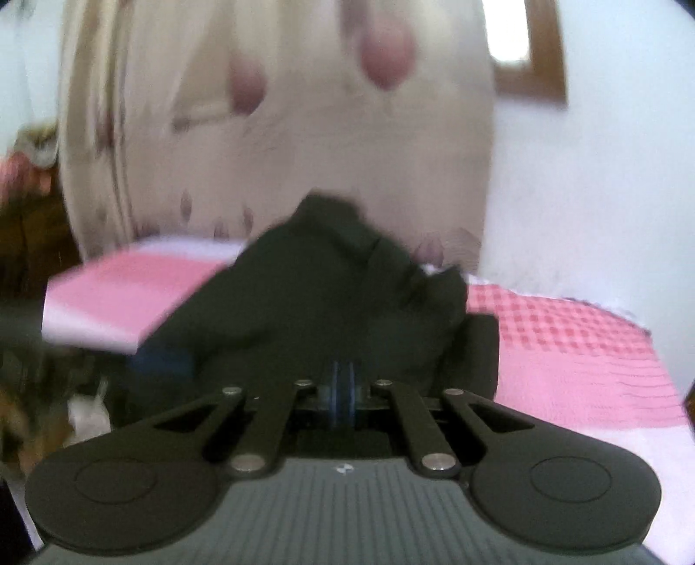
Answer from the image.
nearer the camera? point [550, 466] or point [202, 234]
point [550, 466]
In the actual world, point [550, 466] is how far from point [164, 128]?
about 0.828 m
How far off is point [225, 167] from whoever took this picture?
about 0.582 m
